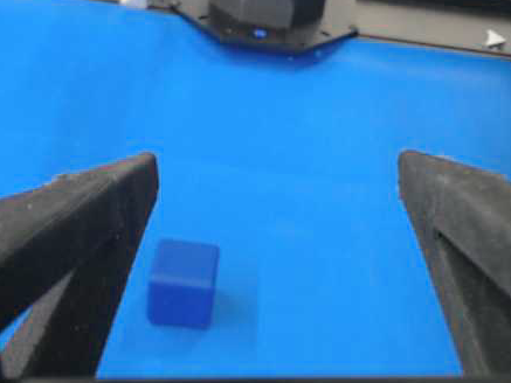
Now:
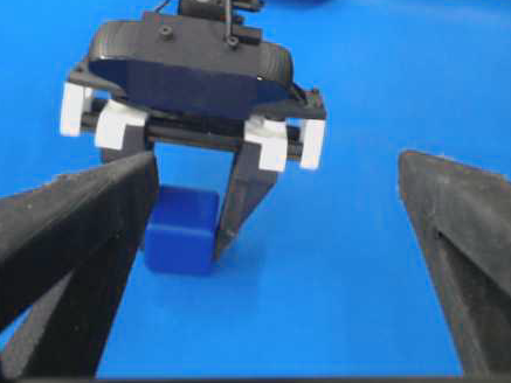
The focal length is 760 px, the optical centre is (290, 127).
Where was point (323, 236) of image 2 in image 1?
[316, 288]
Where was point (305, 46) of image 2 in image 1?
[297, 105]
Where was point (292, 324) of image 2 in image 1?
[287, 374]
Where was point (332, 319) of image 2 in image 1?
[326, 369]
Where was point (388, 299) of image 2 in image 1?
[381, 349]
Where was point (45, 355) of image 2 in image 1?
on the gripper
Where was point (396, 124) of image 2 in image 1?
[386, 180]
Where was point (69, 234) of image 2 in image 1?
on the gripper
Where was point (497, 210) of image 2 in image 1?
on the gripper
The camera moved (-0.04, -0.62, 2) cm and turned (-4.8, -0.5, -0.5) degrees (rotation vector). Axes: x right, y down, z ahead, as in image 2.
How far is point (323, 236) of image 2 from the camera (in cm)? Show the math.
In image 1: (316, 288)
Lens distortion: small
Corrected for the turn = (316, 288) rotated by (4.8, 0.5, 0.5) degrees = (321, 223)
Shift in y = 223 - 236 = -13 px
Pixels from centre = 223 - 127 = 96 px
Depth = (focal length × move down - pixels from centre × move ahead) / shift = (760 × (-0.62) - 96 × 2) / (-13) = (-471.2 - 192) / (-13) = -663.2 / (-13) = 51.0 cm
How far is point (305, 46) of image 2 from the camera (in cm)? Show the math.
In image 1: (297, 105)
Lens distortion: small
Corrected for the turn = (297, 105) rotated by (4.8, 0.5, 0.5) degrees = (304, 41)
Shift in y = 41 - 46 = -5 px, too small to triangulate
Depth ≈ 67.9 cm
